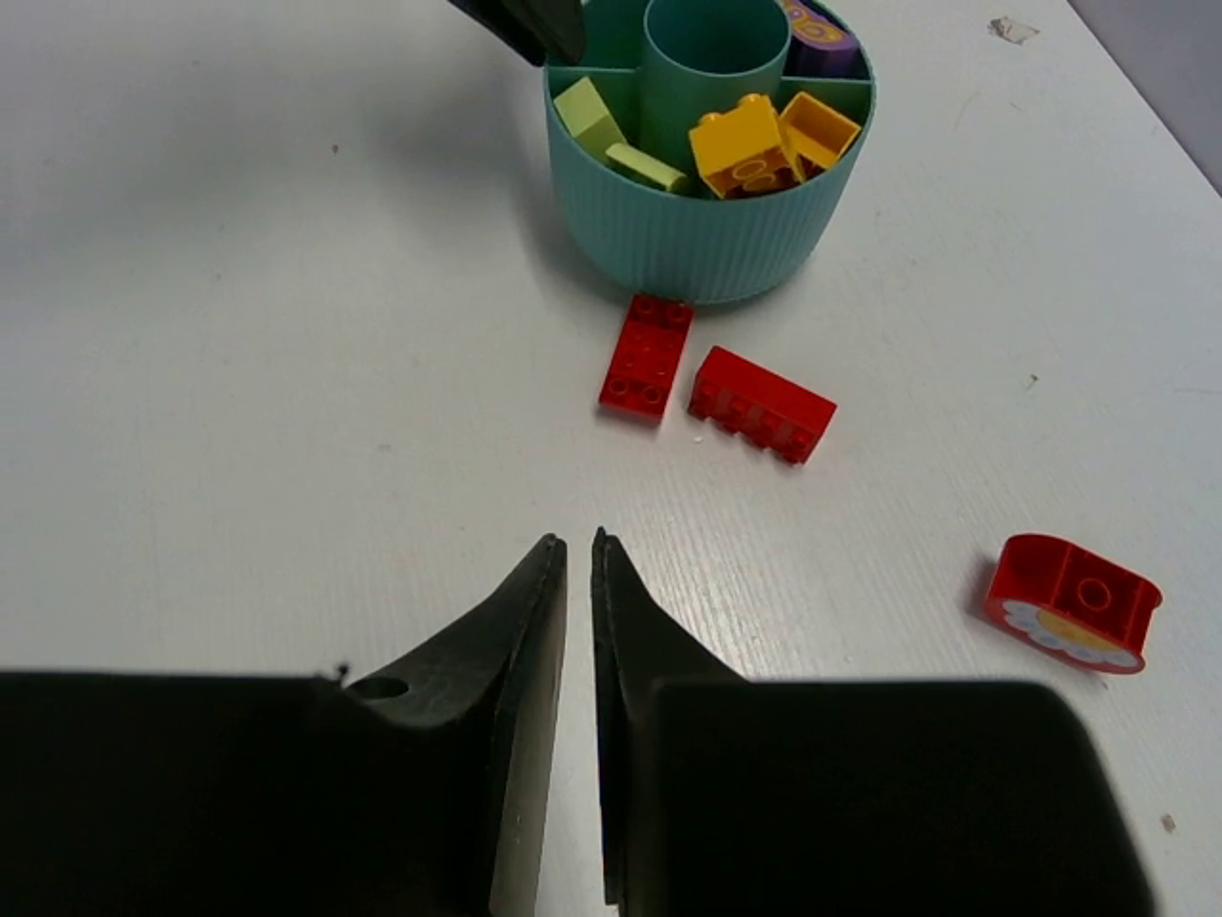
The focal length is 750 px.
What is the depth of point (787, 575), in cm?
34.1
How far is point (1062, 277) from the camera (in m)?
0.41
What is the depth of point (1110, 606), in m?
0.30
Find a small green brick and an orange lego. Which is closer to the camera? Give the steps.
Small green brick: at (583, 113), depth ≈ 32.5 cm
Orange lego: at (739, 148), depth ≈ 28.8 cm
Depths: 28.8 < 32.5
Closer to the camera: orange lego
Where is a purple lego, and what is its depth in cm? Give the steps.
Pixel: (825, 48)
Edge pixels: (793, 39), (854, 39)
Size in the image = 854 − 793 = 61 px
True size ≈ 2.8 cm
Distance from the camera = focal length × true size ÷ size in the image = 750 × 2.8 ÷ 61 = 34.4 cm
